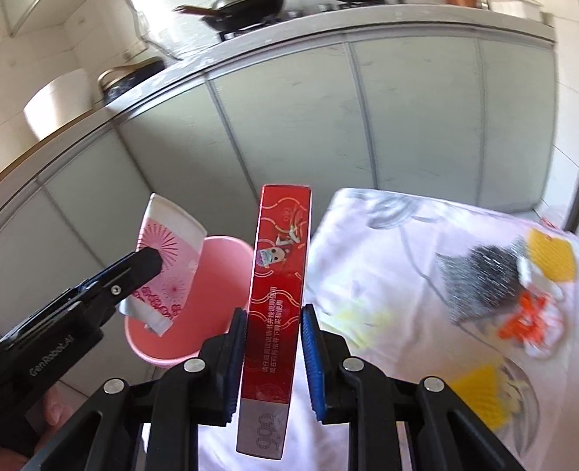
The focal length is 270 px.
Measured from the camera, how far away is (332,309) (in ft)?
0.940

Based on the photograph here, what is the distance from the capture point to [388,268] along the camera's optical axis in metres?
0.305

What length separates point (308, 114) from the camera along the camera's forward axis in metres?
0.712

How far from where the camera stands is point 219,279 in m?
0.478

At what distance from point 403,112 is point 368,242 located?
0.535 meters

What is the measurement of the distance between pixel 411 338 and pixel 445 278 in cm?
8.4

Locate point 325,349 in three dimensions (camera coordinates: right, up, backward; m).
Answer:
(0.013, -0.040, -0.089)

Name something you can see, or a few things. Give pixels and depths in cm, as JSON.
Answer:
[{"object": "red box", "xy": [278, 302], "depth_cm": 11.7}, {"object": "bin", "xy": [224, 289], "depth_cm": 48.9}]

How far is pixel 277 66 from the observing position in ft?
2.040

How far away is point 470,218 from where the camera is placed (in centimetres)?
30.4

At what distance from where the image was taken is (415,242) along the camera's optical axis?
320mm

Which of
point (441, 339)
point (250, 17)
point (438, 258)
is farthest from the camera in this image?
point (250, 17)

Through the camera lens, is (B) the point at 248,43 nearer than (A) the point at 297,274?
No

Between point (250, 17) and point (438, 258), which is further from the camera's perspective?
point (250, 17)

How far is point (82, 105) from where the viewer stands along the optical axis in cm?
71.9

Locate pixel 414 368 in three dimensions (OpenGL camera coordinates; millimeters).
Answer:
(119, -121, -210)

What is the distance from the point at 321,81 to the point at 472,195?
2.146 feet

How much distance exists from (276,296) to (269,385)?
41 millimetres
